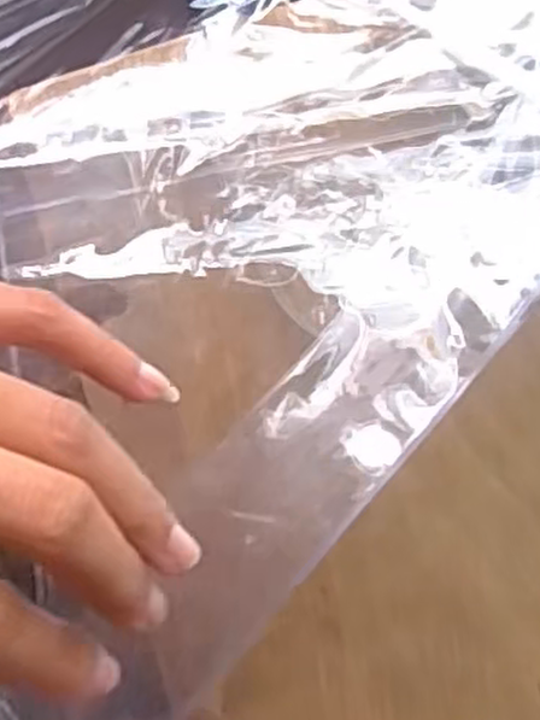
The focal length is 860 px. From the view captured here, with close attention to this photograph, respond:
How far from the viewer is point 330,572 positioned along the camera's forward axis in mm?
277

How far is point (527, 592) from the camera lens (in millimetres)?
268

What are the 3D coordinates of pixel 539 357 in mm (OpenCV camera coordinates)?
(88, -1, 276)

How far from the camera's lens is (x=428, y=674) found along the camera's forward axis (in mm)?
270

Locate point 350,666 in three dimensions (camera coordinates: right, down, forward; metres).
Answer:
(0.026, 0.088, 0.275)

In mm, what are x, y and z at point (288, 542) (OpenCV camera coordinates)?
(7, 49, 257)

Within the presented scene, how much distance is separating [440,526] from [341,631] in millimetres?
42

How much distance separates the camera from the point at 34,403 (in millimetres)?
191

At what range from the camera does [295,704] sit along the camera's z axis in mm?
278

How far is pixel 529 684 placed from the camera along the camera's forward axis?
265 mm

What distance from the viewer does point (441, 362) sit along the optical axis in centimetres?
25.3

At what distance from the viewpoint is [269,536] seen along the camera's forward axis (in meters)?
0.258

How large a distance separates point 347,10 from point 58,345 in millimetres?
162

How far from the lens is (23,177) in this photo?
0.302 m

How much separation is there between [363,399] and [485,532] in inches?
2.26

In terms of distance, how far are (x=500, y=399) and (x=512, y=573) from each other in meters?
0.051
